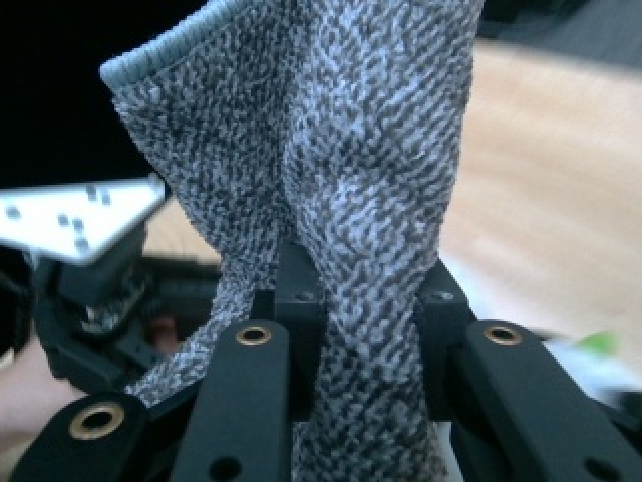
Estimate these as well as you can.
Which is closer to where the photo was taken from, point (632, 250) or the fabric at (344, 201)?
The fabric at (344, 201).

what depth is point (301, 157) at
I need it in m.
About 0.086 m.

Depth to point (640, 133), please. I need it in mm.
About 314 mm.

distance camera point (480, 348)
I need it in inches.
About 2.7 in.

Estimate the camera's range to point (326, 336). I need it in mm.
About 79 mm.

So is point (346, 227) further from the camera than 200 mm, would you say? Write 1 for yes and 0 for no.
0

